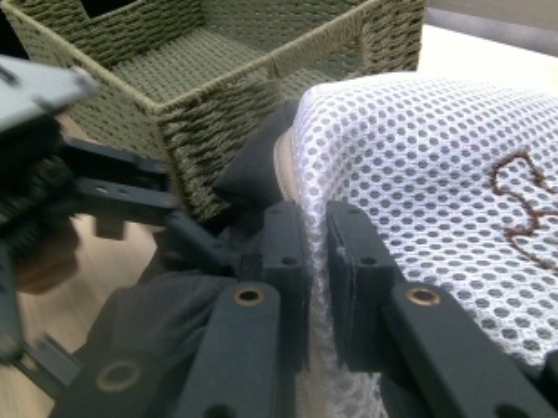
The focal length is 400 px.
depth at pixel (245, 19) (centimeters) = 52
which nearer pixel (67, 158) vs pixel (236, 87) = pixel (67, 158)
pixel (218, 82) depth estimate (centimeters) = 24
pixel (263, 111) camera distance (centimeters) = 27
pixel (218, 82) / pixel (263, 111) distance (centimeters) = 4
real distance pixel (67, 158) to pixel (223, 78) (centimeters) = 10
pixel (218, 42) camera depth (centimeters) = 56
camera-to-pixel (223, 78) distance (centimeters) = 24
